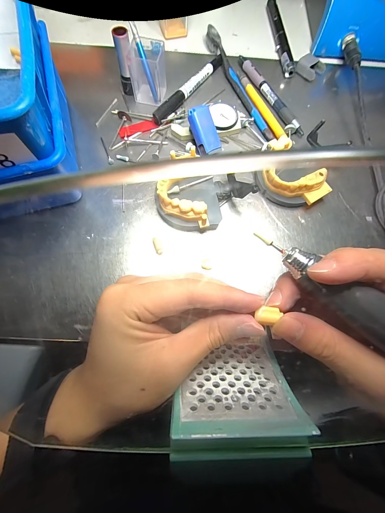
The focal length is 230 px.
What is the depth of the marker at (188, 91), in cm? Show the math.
Edges: (153, 121), (222, 60)
Actual size across the view ≈ 11.1 cm
Size in pixels = √((222 − 153)² + (121 − 60)²) = 92 px
Distance = focal length × actual size / size in pixels = 230 × 11.1 / 92 = 27.8 cm
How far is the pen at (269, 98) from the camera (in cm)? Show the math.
Edges: (239, 56), (301, 136)
Actual size across the view ≈ 12.3 cm
Size in pixels = √((301 − 239)² + (136 − 56)²) = 101 px
Distance = focal length × actual size / size in pixels = 230 × 12.3 / 101 = 28.0 cm
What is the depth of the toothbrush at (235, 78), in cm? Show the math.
Edges: (207, 25), (269, 141)
Actual size across the view ≈ 16.0 cm
Size in pixels = √((269 − 207)² + (141 − 25)²) = 132 px
Distance = focal length × actual size / size in pixels = 230 × 16.0 / 132 = 27.9 cm
